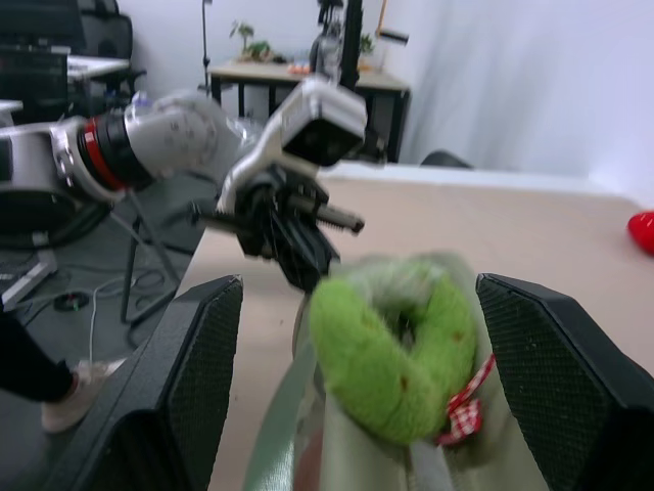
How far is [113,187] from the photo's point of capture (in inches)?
13.02

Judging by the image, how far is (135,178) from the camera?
1.087ft

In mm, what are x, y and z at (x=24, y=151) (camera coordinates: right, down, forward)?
(-224, -70, 301)

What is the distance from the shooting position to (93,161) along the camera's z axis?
0.315 metres

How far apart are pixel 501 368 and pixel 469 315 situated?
0.109 metres

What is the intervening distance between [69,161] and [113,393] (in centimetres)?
31.2

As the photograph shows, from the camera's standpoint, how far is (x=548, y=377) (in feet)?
0.236

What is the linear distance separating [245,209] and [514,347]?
223 mm

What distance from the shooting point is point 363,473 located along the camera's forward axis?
14.4 centimetres

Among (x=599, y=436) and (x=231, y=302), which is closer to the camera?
(x=599, y=436)

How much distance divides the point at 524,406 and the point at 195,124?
0.300 meters

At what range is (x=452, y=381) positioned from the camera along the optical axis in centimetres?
18.1

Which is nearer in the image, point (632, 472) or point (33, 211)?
point (632, 472)

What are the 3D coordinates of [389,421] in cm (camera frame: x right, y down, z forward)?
(2.6, 6.8, 15.5)

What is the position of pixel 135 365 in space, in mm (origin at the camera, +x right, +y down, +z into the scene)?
(-30, 19, 64)

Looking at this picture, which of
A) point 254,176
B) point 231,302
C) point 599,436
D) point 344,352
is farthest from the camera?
point 254,176

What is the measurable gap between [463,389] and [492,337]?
0.100 meters

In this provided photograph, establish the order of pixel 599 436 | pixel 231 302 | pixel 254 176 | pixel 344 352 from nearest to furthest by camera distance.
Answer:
pixel 599 436, pixel 231 302, pixel 344 352, pixel 254 176

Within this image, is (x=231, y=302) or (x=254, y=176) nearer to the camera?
(x=231, y=302)

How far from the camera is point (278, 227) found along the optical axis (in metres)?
0.260

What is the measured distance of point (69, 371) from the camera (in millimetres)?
988

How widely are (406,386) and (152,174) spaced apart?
10.65 inches

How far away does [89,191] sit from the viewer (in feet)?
1.076
